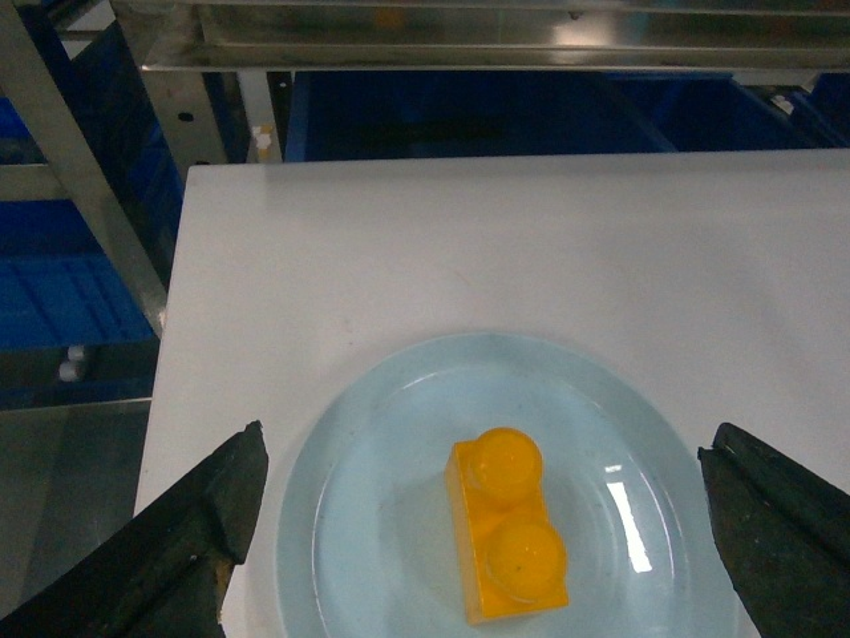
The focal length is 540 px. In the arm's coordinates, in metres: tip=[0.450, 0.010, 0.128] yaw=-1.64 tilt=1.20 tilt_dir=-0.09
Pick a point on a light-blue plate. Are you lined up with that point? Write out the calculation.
Light-blue plate: pixel (367, 564)
Where the gripper would land if it went straight down: (443, 610)
Offset right in the image ~ -0.030 m
Offset up in the image ~ 0.017 m
Image right, in the arm's axes = (cos(yaw), sin(yaw)) = (cos(-1.64), sin(-1.64)) = (-0.069, -0.998)
Image up, in the arm's axes = (-sin(yaw), cos(yaw)) = (0.998, -0.069)
Move = offset right * image right + offset up * image up = -0.030 * (-0.069, -0.998) + 0.017 * (0.998, -0.069) = (0.019, 0.029) m
Goal = tip + move = (0.450, 0.010) + (0.019, 0.029) = (0.469, 0.039) m
Distance to move = sqrt(0.019**2 + 0.029**2) = 0.035 m
Lined up (within 0.02 m)? 0.035 >= 0.02, so no
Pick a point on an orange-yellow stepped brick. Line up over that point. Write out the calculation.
Orange-yellow stepped brick: pixel (511, 552)
Where the gripper would land if it went straight down: (443, 610)
Offset right in the image ~ 0.019 m
Offset up in the image ~ 0.006 m
Image right, in the arm's axes = (cos(yaw), sin(yaw)) = (cos(-1.64), sin(-1.64)) = (-0.069, -0.998)
Image up, in the arm's axes = (-sin(yaw), cos(yaw)) = (0.998, -0.069)
Move = offset right * image right + offset up * image up = 0.019 * (-0.069, -0.998) + 0.006 * (0.998, -0.069) = (0.005, -0.019) m
Goal = tip + move = (0.450, 0.010) + (0.005, -0.019) = (0.455, -0.009) m
Distance to move = sqrt(0.005**2 + (-0.019)**2) = 0.01965 m
Lined up before moving (within 0.02 m)? 0.01965 < 0.02, so yes
